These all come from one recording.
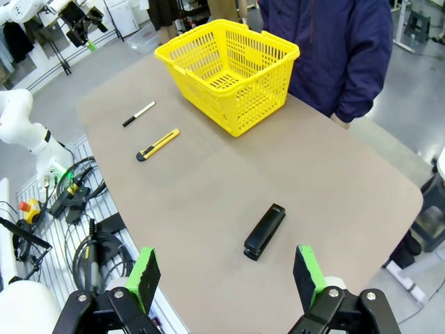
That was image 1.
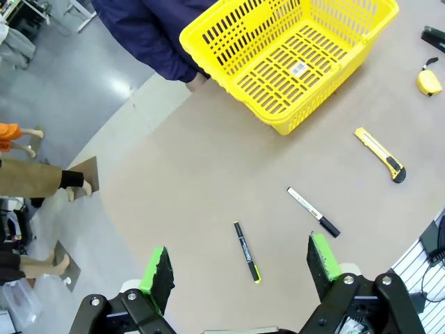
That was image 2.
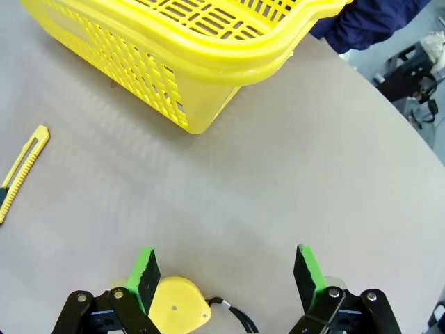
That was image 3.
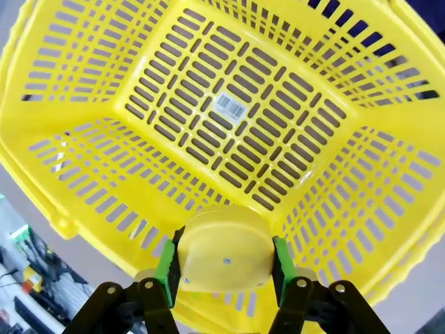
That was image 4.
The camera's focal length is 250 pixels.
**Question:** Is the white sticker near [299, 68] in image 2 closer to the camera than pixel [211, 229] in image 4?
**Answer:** no

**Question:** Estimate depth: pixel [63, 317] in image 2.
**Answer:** 1673 millimeters

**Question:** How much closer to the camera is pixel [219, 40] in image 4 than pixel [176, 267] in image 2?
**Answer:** 248 millimeters

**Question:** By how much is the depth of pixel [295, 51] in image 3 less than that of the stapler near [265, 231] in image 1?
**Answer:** 163 millimeters

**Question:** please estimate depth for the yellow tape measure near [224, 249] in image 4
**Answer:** 124 millimeters

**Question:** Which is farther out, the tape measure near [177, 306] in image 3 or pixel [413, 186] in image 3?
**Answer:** pixel [413, 186] in image 3

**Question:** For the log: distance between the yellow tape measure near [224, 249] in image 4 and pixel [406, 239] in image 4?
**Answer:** 124 millimeters

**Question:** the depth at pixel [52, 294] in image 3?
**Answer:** 209 millimeters

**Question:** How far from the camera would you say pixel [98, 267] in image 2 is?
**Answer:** 1621 millimeters

